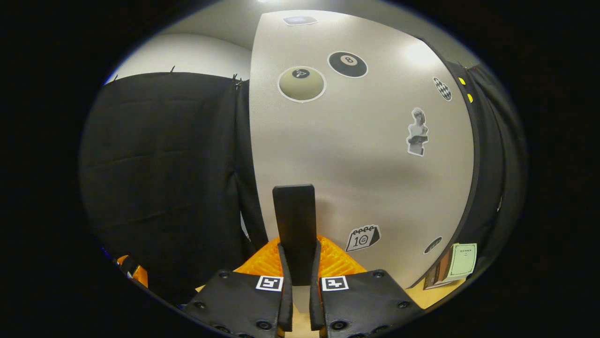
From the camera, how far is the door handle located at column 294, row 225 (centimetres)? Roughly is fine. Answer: 11 cm.
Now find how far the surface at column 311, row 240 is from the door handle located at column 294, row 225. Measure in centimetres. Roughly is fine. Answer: 2 cm.
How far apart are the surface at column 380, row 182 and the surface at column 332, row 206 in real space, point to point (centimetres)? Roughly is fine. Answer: 6 cm.
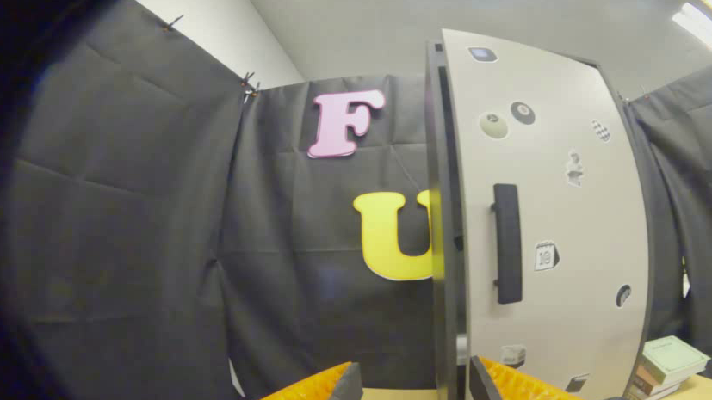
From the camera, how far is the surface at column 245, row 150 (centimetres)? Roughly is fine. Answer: 116 cm.
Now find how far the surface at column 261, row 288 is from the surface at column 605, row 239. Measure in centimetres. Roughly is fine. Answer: 100 cm.
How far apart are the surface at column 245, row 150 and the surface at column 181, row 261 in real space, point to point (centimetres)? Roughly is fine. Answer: 61 cm.
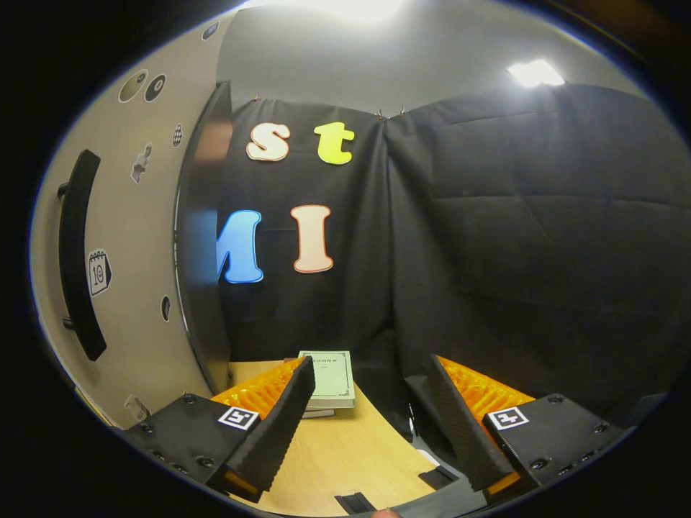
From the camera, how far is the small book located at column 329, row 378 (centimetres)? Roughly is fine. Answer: 54 cm.
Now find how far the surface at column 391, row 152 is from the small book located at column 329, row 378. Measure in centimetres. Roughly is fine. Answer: 98 cm.
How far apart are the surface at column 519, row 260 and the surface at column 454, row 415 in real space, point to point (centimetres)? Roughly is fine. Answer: 60 cm.
